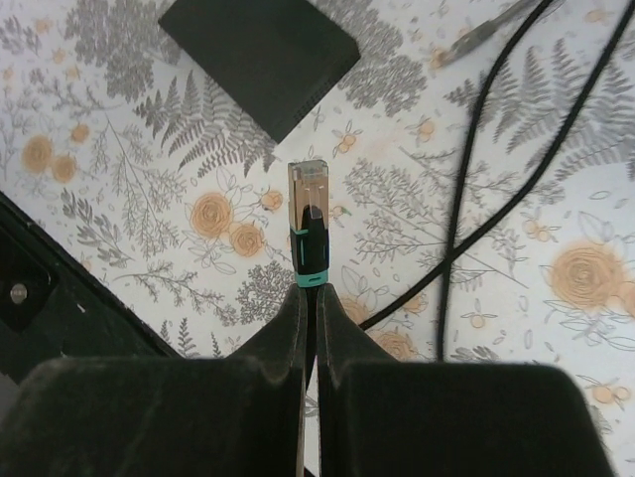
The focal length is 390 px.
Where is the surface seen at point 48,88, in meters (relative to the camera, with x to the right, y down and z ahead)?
(-0.282, -0.161, 0.403)

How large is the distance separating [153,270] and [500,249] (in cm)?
28.8

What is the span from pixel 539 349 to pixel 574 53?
0.702 feet

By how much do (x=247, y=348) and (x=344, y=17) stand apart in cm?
32.5

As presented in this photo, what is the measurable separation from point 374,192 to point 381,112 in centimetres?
6.5

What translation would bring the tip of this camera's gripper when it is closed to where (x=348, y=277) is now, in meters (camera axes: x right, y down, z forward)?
(0.025, 0.008, 0.155)

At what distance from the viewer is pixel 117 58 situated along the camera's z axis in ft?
1.26

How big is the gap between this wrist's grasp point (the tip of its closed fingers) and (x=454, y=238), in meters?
0.17

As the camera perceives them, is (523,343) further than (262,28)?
No

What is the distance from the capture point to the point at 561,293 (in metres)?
0.27

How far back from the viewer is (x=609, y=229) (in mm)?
263

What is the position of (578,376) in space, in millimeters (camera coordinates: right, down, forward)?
(175, 89, 259)

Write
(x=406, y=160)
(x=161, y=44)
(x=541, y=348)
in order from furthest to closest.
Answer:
(x=161, y=44)
(x=406, y=160)
(x=541, y=348)

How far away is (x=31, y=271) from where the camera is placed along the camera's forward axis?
37.8 cm

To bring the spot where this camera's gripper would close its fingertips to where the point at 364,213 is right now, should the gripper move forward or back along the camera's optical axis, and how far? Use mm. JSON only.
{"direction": "forward", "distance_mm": 157}

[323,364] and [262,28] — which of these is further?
[262,28]

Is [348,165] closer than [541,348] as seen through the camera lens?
No

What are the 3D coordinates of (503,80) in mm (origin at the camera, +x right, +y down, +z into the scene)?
(139, -121, 290)

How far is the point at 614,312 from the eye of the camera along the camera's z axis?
258 mm

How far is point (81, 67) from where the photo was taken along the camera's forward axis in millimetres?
395

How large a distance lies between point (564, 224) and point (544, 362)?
0.10 m

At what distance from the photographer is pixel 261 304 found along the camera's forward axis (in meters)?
0.32

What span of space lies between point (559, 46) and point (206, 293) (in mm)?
334

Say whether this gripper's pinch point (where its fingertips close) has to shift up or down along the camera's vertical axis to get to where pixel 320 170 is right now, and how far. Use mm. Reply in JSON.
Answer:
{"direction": "up", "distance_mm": 41}

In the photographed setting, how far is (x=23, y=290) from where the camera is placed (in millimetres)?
377

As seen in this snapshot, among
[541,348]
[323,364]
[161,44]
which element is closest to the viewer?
[323,364]

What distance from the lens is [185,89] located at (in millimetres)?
360
